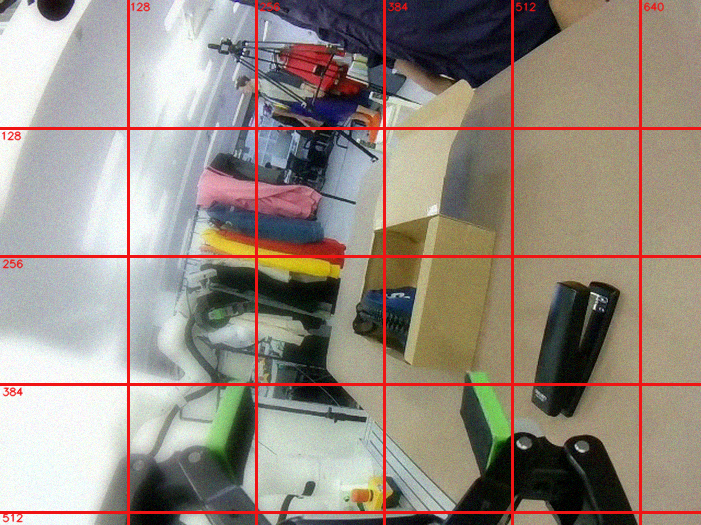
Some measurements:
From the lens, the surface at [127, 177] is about 3621 mm away.
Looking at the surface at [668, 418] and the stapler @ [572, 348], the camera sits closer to the surface at [668, 418].
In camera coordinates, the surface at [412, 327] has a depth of 457 mm.
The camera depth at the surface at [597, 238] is 313 mm.
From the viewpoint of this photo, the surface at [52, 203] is 2163 mm away.
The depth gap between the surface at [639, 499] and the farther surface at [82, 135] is 2141 mm.
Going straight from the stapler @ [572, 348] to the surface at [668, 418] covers 101 mm.
